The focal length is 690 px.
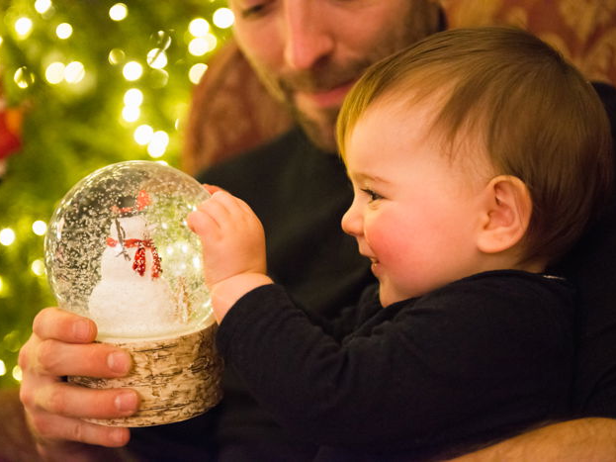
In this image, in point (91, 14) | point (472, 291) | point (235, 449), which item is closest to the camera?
point (472, 291)

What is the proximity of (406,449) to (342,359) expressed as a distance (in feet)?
0.49

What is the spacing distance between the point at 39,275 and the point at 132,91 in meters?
0.70

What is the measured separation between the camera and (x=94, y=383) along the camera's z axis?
0.93 metres

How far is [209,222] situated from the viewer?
0.91 m

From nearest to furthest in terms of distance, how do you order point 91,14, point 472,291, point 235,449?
1. point 472,291
2. point 235,449
3. point 91,14

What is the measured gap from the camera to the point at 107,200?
94 cm

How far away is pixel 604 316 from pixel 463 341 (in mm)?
227

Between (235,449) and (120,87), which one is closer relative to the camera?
(235,449)

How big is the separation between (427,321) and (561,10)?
860 mm

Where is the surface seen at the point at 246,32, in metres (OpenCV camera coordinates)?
(-0.13, -0.43, 1.48)

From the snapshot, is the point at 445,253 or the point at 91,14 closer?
the point at 445,253

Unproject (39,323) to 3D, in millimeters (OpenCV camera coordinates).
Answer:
(-398, 136, 1017)

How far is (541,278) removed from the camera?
872 mm

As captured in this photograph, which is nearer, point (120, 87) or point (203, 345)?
point (203, 345)

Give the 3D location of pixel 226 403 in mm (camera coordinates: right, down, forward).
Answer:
(-155, 329, 1317)

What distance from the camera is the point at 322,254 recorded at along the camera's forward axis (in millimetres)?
1361

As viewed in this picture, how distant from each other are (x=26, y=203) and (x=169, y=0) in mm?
822

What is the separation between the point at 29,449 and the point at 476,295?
0.76 meters

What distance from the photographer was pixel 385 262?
931 mm

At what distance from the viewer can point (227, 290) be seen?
896 millimetres

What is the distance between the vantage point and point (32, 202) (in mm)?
2207

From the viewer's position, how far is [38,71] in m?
2.04
